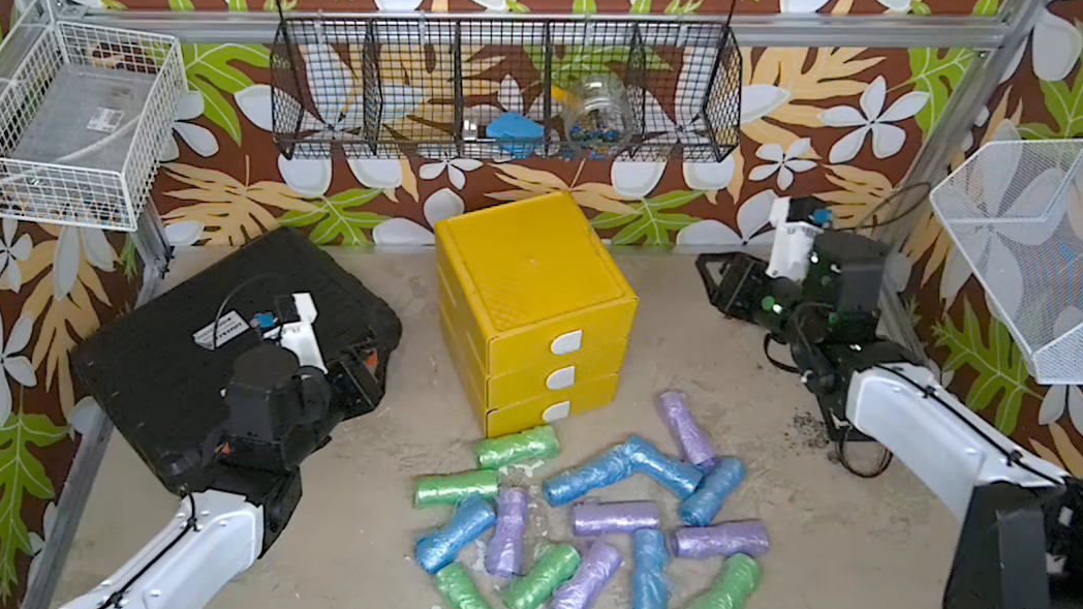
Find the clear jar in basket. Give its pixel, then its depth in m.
(598, 116), 0.996 m
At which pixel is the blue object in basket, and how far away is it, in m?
(516, 133), 0.962 m
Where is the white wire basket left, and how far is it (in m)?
(73, 122), 0.874 m
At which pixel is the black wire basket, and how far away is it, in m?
(415, 77), 0.994 m
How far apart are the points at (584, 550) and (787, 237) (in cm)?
42.0
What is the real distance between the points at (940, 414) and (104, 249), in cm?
107.7
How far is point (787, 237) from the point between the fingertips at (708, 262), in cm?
11.0
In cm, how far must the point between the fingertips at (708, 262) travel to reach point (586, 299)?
15.8
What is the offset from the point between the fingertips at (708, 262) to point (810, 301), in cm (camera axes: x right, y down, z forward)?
4.7, 5.3, -17.4
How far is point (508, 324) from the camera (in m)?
0.855
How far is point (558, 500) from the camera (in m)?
0.940
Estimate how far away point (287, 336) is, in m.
0.765
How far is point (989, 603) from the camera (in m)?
0.478
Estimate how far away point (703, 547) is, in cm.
89.5
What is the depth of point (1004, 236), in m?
0.994
